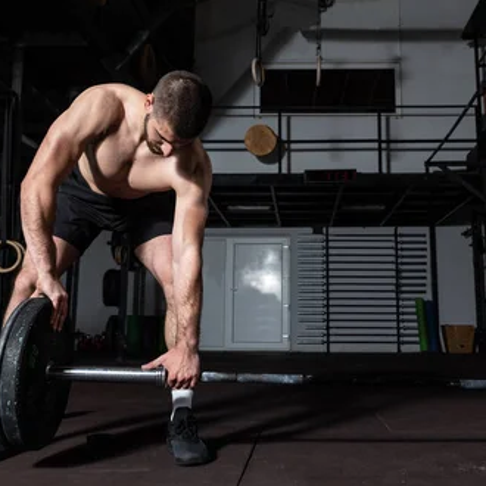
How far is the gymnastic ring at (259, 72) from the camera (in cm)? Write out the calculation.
Edge pixels: (255, 56), (260, 86)
Real size ≈ 21.6 cm
Size in pixels = √((260 - 255)² + (86 - 56)²) = 30 px
Focal length ≈ 550 px
Distance from the camera = focal length × real size / size in pixels = 550 × 21.6 / 30 = 396.0 cm
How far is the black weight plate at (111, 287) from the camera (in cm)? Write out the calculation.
Edge pixels: (111, 268), (111, 307)
Real size ≈ 35.0 cm
Size in pixels = 307 - 268 = 39 px
Distance from the camera = focal length × real size / size in pixels = 550 × 35.0 / 39 = 493.6 cm
